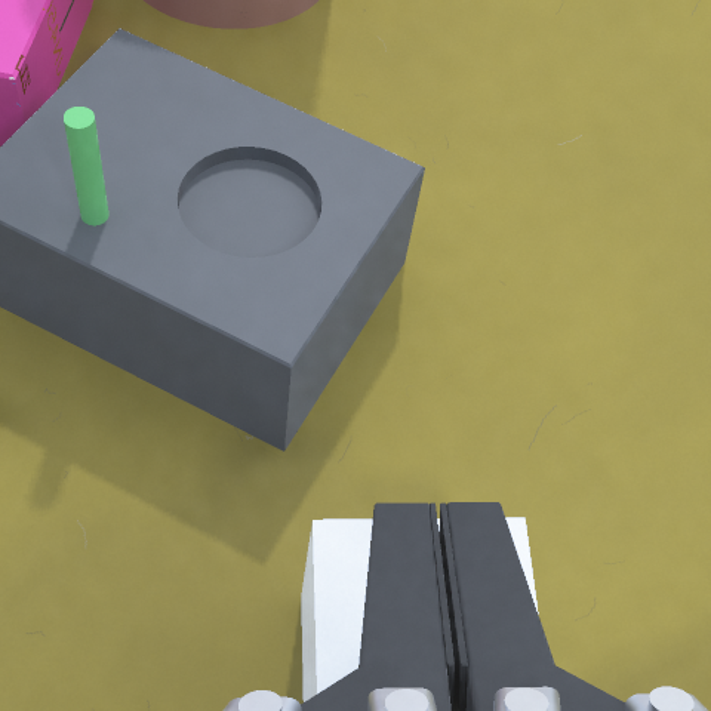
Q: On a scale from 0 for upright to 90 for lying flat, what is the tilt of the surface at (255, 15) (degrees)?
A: 2
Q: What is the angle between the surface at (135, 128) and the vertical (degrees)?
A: 90
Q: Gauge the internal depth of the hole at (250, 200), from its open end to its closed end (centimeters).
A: 0.4
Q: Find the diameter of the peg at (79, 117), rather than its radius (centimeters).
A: 0.5
